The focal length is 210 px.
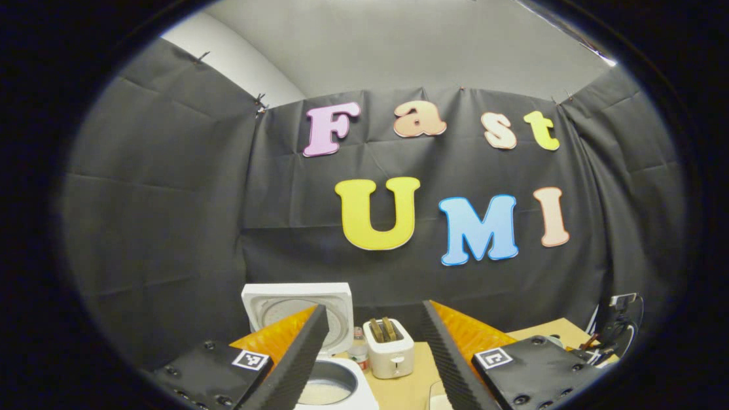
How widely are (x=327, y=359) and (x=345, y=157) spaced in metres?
0.939

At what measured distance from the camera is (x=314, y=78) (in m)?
2.485

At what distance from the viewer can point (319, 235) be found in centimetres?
91.6

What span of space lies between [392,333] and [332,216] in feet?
1.973

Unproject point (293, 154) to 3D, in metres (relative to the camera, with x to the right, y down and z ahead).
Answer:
(-0.377, -0.305, 1.035)

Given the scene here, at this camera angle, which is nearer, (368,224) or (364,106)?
(368,224)

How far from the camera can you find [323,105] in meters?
1.099

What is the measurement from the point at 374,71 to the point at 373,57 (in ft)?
0.833

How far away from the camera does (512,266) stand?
2.388ft

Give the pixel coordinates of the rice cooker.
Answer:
[330, 395]

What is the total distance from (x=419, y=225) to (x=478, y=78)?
253.9cm

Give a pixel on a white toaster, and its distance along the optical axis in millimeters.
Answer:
[389,350], 453 millimeters

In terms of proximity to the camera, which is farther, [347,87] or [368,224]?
[347,87]

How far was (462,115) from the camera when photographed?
90.3 cm

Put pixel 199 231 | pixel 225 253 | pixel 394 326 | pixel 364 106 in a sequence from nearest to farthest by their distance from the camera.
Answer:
1. pixel 394 326
2. pixel 199 231
3. pixel 225 253
4. pixel 364 106

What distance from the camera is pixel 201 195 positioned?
28.96 inches

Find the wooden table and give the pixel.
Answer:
(406, 395)

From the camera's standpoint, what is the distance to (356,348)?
514 mm

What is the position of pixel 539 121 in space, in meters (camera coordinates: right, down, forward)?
(1.012, -0.584, 0.804)

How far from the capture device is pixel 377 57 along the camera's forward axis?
200.0 centimetres
